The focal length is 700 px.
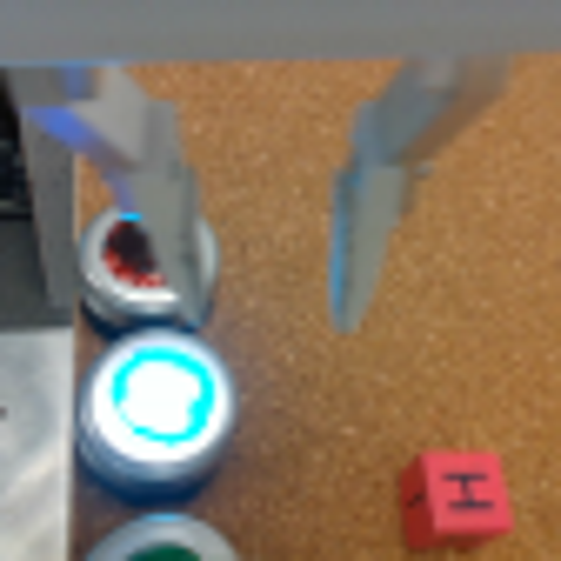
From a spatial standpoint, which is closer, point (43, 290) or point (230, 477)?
point (230, 477)

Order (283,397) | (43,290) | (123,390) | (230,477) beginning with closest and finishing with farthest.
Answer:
(123,390) → (230,477) → (283,397) → (43,290)

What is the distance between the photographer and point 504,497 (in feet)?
1.019

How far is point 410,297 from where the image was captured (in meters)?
0.397

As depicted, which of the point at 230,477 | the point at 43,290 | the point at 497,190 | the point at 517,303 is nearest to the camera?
the point at 230,477

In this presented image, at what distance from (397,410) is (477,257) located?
11.6 cm

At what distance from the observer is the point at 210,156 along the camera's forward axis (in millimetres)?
423

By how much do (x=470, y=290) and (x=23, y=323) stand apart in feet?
5.069

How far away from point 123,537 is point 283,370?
0.389 ft

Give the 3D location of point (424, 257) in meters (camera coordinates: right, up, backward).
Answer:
(0.081, 0.014, -0.414)

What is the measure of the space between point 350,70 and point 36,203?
1129mm

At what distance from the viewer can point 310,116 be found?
0.455 metres

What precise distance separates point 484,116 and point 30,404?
56.0 cm

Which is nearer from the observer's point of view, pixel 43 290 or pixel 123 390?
pixel 123 390

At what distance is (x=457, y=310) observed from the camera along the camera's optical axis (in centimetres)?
39.8

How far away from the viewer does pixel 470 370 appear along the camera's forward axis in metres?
0.380

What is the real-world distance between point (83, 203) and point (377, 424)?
0.652 ft

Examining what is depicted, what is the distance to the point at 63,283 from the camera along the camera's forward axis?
1717mm

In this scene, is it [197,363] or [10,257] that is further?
[10,257]

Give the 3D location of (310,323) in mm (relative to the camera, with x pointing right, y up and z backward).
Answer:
(12, -23, -377)

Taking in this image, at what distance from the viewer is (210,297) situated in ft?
1.135

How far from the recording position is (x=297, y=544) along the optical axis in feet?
1.042

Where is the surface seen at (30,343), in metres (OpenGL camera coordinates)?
(-0.292, -0.071, -0.802)
